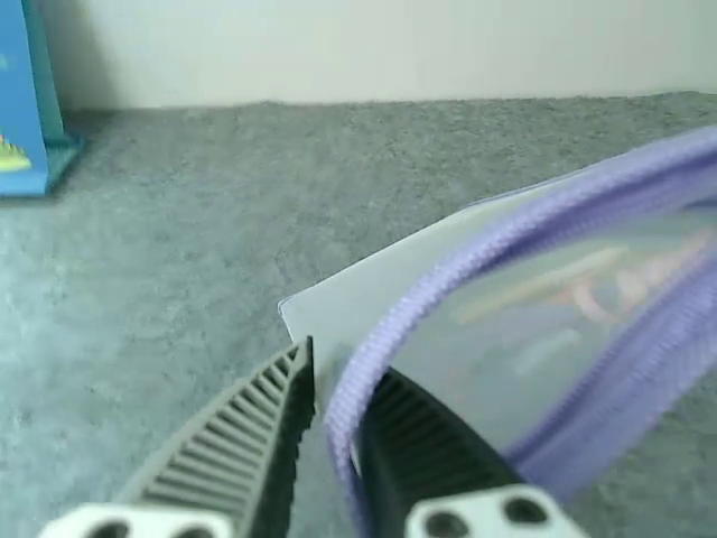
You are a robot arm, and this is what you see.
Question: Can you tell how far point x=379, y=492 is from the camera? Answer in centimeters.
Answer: around 8.8 centimeters

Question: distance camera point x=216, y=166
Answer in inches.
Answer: around 15.8 inches

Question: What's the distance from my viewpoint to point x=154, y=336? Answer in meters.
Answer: around 0.291 meters

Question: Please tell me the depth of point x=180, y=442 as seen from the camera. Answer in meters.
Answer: around 0.093 meters

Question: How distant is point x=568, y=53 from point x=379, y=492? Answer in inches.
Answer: around 20.8 inches

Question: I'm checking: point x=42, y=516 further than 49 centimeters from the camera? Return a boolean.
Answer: false

